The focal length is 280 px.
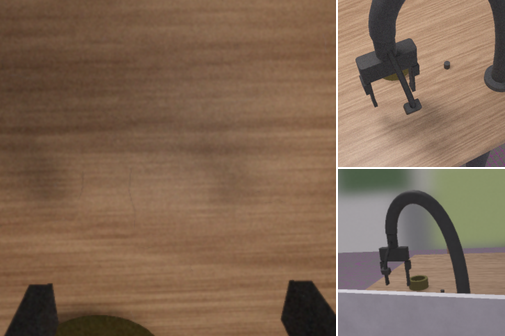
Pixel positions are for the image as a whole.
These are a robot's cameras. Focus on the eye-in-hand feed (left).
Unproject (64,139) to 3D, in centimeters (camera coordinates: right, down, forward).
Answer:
(-5.9, -1.6, 15.5)

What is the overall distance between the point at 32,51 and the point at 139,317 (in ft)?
0.642

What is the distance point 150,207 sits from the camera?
178 mm

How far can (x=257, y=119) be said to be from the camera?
160 millimetres

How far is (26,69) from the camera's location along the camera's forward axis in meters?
0.138

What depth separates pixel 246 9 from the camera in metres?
0.136

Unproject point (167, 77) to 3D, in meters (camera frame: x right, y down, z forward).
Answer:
(-0.001, -0.048, 0.146)

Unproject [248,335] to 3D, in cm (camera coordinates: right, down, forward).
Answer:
(6.3, 13.2, 23.5)

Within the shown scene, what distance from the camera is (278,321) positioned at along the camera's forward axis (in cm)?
23.0

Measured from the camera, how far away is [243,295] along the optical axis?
0.710 ft

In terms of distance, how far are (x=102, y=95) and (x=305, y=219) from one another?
5.93 inches

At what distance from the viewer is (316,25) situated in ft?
0.468

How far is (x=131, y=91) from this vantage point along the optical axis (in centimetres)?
14.8

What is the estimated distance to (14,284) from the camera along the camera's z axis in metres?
0.195
